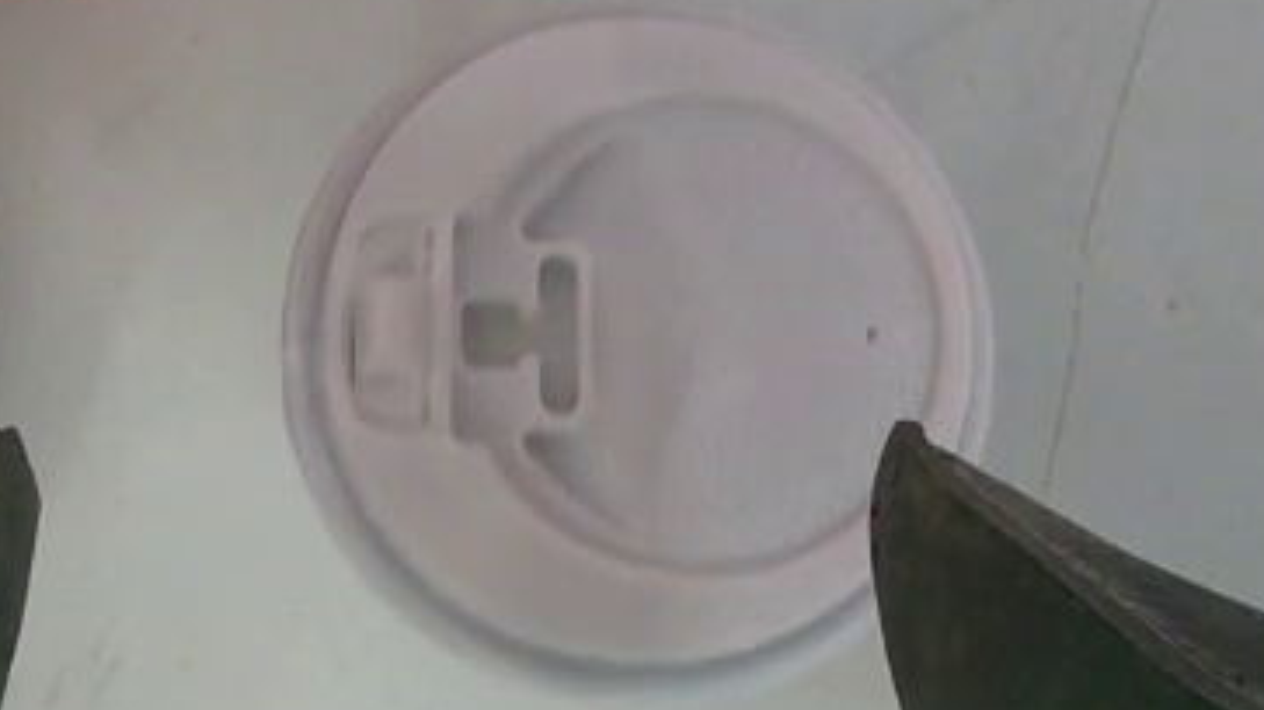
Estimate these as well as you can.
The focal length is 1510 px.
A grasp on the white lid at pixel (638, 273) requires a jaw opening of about 3.4 inches.
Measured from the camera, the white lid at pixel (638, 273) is 7.1 inches away.
